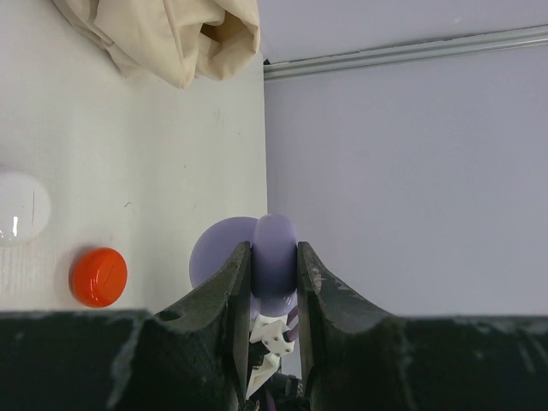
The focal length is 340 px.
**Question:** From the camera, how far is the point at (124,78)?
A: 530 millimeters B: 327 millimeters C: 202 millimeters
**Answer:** B

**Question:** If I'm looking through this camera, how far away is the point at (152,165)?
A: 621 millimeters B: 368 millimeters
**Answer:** B

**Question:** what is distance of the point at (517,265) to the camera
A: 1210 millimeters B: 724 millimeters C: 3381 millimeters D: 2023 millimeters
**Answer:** B

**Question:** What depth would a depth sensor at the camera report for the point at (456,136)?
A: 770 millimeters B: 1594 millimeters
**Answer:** A

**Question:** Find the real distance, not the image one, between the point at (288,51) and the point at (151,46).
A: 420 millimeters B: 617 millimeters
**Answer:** B

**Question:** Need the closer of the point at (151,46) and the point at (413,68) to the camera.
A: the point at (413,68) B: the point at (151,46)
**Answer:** B

